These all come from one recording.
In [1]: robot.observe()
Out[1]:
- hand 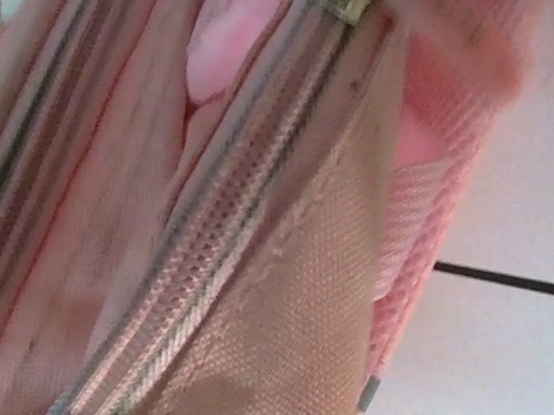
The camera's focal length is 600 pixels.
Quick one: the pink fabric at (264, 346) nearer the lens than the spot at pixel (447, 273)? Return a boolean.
True

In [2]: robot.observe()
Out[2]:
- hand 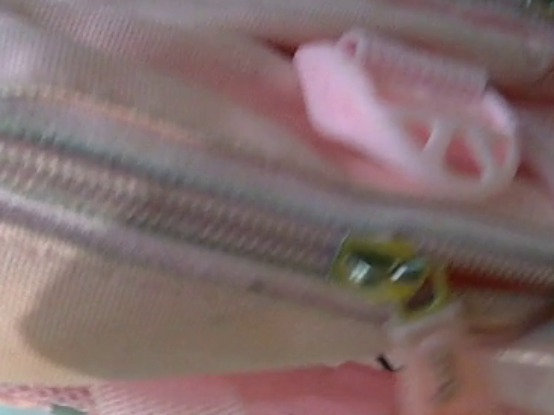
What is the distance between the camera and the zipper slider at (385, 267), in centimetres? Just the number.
9.0

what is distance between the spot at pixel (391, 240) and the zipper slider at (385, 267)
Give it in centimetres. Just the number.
0.4

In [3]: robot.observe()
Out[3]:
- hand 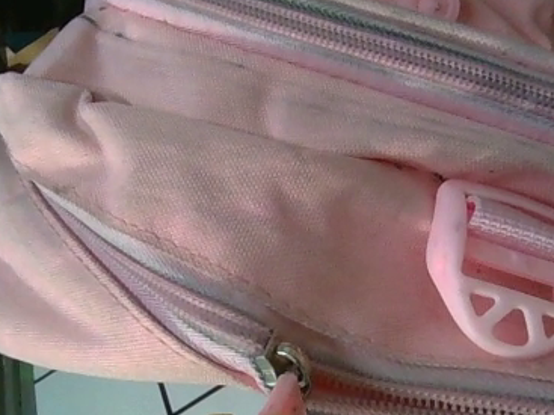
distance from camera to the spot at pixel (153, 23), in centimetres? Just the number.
15.8

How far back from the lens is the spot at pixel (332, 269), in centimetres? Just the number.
13.8

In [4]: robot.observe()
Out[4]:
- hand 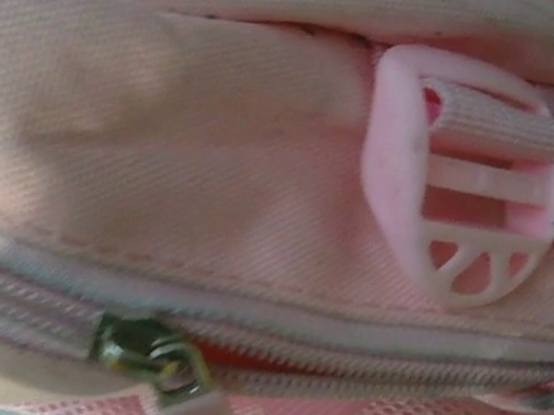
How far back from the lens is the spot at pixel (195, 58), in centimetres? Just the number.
8.1

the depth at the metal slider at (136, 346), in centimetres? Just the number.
7.7

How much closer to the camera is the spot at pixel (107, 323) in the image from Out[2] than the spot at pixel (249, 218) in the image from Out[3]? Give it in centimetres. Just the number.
4.8

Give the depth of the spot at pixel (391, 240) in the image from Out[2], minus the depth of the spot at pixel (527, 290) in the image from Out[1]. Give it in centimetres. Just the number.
-11.5

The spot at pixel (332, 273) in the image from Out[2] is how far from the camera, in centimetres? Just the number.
8.9

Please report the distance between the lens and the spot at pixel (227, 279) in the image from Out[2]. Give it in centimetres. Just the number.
8.6

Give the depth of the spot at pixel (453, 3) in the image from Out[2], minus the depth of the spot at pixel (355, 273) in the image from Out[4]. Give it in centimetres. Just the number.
2.1

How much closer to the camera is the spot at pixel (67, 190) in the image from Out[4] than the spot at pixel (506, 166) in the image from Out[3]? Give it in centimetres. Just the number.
7.2

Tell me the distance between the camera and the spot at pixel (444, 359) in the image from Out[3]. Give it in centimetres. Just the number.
13.6

